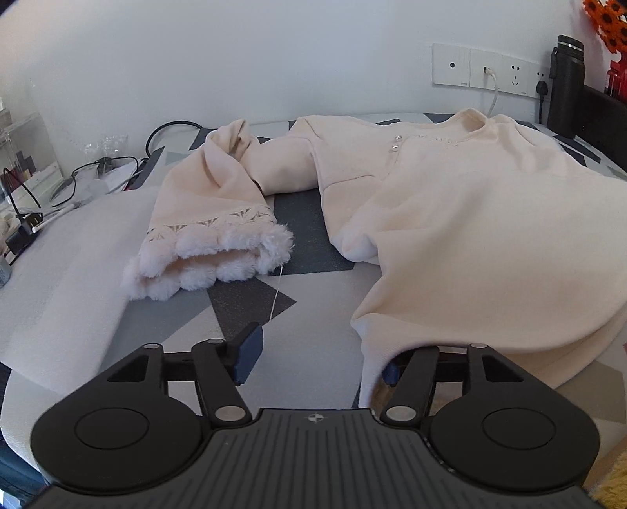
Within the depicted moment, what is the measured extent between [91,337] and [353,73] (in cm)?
55.6

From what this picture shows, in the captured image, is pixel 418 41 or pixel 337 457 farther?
pixel 418 41

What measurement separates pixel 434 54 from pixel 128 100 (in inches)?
24.12

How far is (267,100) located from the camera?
48.3 centimetres

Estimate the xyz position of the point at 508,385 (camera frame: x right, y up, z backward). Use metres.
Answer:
(0.053, -0.035, -0.062)

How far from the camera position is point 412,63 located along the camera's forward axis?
1.453ft

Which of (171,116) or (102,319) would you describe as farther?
(171,116)

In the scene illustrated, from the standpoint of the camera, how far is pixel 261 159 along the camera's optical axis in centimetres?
30.3

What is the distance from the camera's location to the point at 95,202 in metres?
0.367

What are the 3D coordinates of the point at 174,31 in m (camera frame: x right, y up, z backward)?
(-0.255, 0.416, -0.360)

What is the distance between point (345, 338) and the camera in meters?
0.176

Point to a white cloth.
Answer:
[59, 274]

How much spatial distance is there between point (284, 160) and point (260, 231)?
125 millimetres

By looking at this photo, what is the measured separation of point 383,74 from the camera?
0.462m

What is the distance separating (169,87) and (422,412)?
23.85 inches

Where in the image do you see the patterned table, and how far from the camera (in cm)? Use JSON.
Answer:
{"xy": [314, 325], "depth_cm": 18.3}

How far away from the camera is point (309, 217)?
0.265 metres

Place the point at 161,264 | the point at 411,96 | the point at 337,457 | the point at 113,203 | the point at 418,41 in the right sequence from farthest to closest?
the point at 411,96, the point at 418,41, the point at 113,203, the point at 161,264, the point at 337,457

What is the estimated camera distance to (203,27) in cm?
36.7
